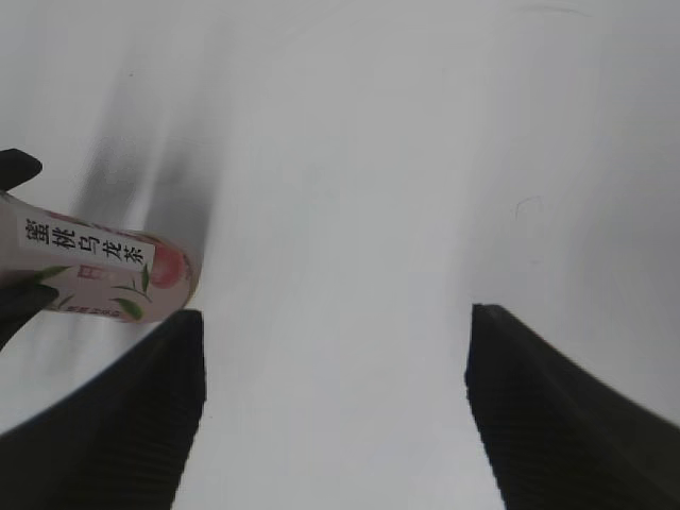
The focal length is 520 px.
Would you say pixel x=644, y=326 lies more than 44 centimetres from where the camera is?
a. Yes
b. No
b.

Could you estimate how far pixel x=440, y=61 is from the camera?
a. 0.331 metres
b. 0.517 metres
a.

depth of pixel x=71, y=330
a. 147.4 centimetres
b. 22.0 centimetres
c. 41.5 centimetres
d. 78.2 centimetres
c.

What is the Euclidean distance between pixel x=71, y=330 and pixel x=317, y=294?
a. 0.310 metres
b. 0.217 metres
b.

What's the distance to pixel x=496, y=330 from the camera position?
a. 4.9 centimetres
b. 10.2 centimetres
b.

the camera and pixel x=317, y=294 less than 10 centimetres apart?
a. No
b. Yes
a.

